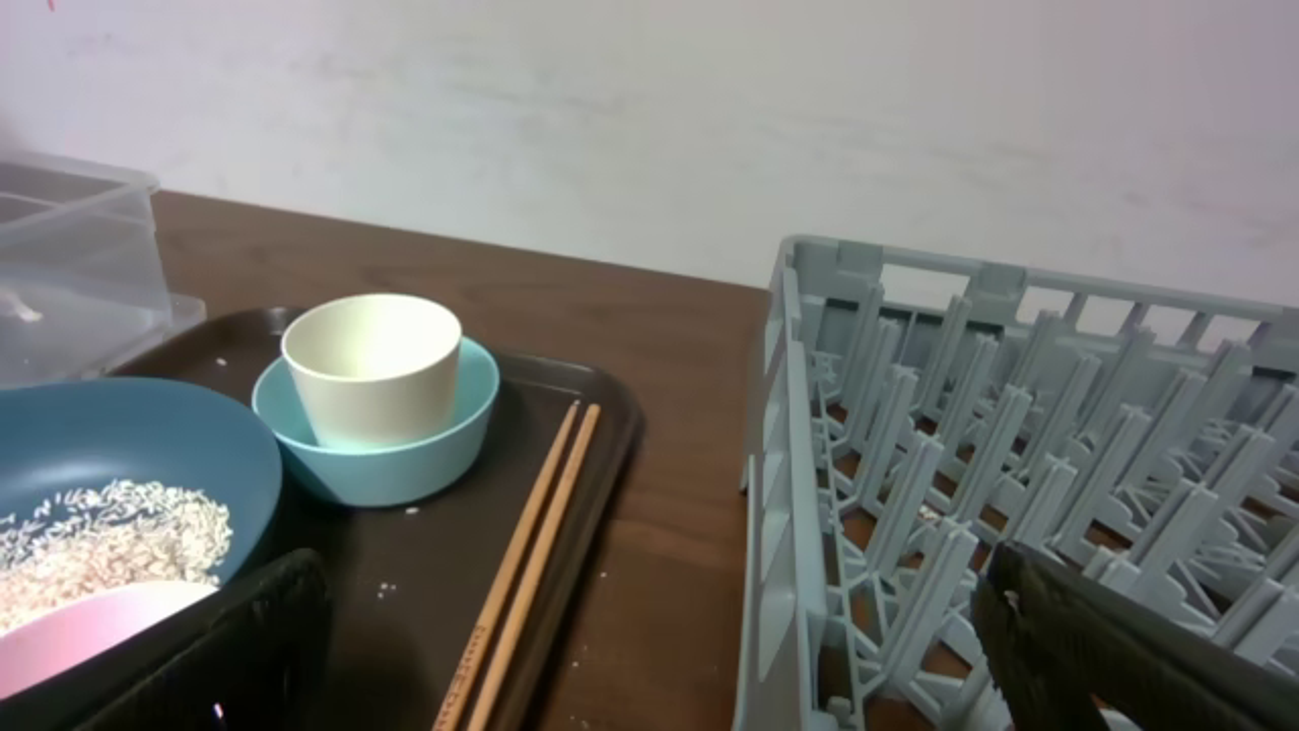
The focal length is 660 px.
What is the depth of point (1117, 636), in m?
0.07
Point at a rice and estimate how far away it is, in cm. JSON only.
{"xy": [132, 535], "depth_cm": 28.7}
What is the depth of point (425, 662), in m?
0.26
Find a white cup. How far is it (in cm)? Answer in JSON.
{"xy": [372, 346], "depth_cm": 33.3}
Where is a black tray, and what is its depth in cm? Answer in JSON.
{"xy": [431, 551], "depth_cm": 30.5}
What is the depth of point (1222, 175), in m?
0.51
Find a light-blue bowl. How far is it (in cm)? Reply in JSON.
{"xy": [376, 478], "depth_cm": 30.9}
